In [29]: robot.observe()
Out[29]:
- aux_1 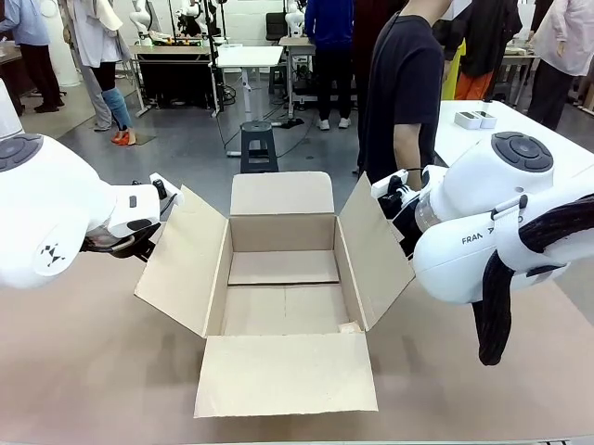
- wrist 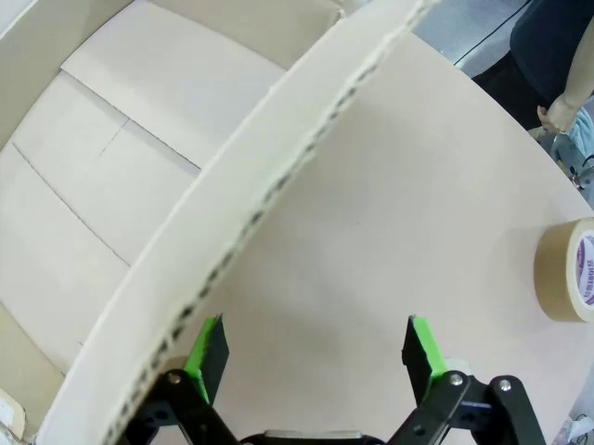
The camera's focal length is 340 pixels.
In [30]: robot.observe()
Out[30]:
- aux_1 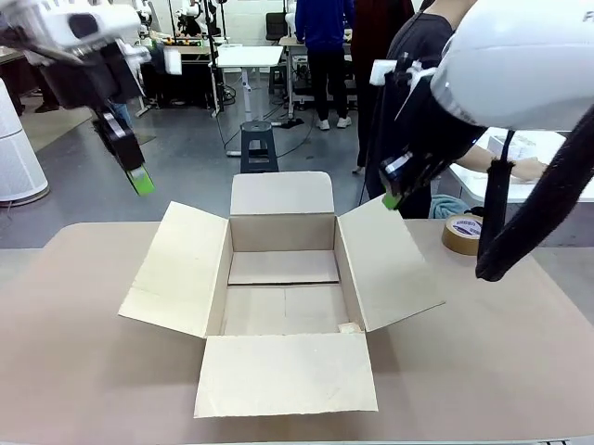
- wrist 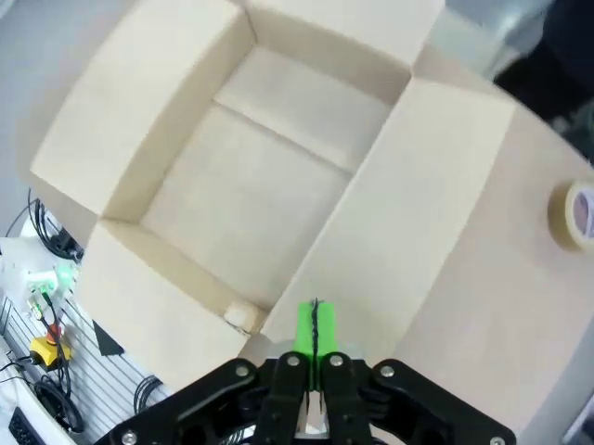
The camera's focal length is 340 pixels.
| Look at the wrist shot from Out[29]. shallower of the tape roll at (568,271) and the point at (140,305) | point at (140,305) |
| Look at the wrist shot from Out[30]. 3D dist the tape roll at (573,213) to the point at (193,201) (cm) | 56 |
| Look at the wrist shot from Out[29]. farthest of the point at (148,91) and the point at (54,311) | point at (148,91) |
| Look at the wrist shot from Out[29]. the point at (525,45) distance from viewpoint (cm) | 59 |
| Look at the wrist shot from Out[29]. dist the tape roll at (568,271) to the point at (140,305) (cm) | 35 |
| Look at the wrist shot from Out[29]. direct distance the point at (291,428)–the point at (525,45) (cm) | 93 |
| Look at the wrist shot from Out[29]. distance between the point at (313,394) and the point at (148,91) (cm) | 30 |
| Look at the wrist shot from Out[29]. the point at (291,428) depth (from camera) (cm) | 24 |
